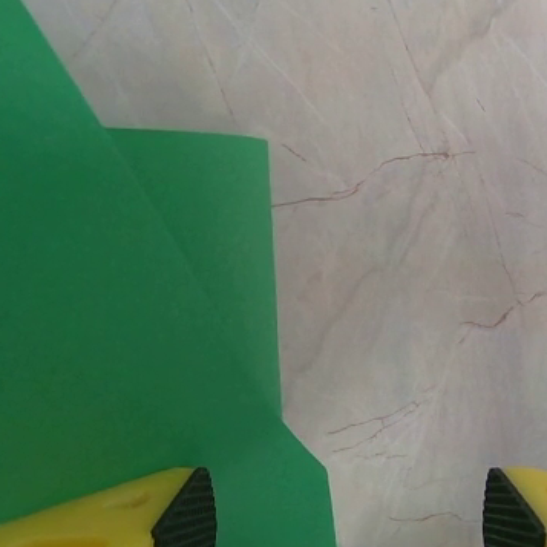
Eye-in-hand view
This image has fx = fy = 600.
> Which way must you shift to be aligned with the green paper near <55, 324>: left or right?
left
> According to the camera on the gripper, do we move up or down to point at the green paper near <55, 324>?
up
